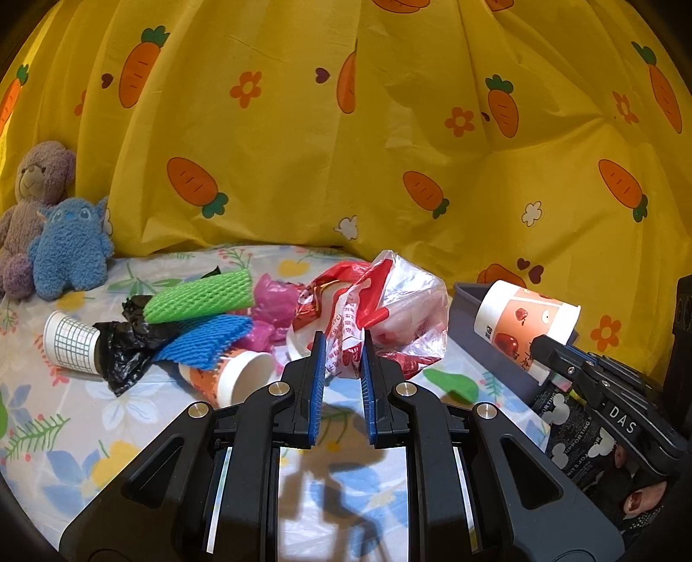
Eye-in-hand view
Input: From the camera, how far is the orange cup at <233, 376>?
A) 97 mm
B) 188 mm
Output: B
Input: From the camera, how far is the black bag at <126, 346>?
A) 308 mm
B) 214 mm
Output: B
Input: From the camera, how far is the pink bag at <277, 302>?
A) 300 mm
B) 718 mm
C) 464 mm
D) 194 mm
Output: A
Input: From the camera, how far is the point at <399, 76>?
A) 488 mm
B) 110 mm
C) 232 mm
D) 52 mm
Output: A
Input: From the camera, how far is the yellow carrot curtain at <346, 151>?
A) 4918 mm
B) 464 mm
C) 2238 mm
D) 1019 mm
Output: B
